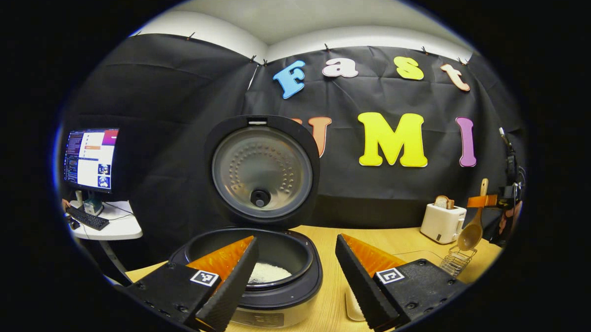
From the camera's point of view, which is nearer: the point at <387, 120> or the point at <242, 249>? Answer in a sentence.
Answer: The point at <387, 120> and the point at <242, 249> differ in depth, and the closer of them is the point at <242, 249>.
Give me the range from the camera to the point at <403, 210>. Answer in a sentence.
Answer: The camera sees the point at <403, 210> at a depth of 0.571 m.
Give me the range from the camera to the point at <239, 94>. Answer in a sentence.
Answer: As far as I can tell, the point at <239, 94> is 0.964 m from the camera.
What's the distance from my viewpoint to the point at <264, 201>? Answer in a sentence.
Answer: Looking through the camera, the point at <264, 201> is about 0.298 m away.
How far away from the viewer does the point at <257, 88> sit? Answer in a sentence.
Answer: Looking through the camera, the point at <257, 88> is about 1.009 m away.
Please estimate how far the point at <387, 120> lies from the point at <257, 88>. Answer in a sentence.
Answer: As the crow flies, the point at <387, 120> to the point at <257, 88> is 0.907 m.
What's the as-the-crow-flies distance from the point at <403, 210> to the point at <342, 182>? Answer in a sentence.
Answer: The point at <403, 210> and the point at <342, 182> are 0.341 m apart.
The point at <242, 249> is how far from the point at <239, 94>? Answer in a sentence.
Answer: The point at <239, 94> and the point at <242, 249> are 1.137 m apart.
